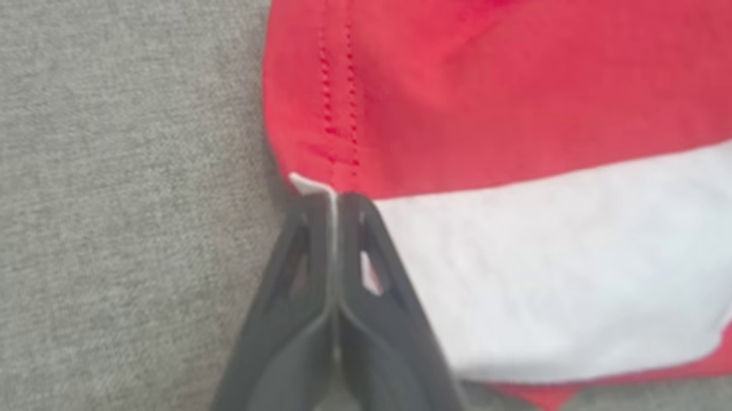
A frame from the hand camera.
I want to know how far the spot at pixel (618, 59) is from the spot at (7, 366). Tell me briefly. 12 centimetres or so.
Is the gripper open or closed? Closed, pinching the fabric
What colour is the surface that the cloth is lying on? Grey
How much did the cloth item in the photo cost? The photo can't show what the cloth item cost.
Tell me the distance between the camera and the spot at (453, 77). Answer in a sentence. It's 12 centimetres away.
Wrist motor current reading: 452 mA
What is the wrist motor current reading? The wrist motor current reading is 452 mA.
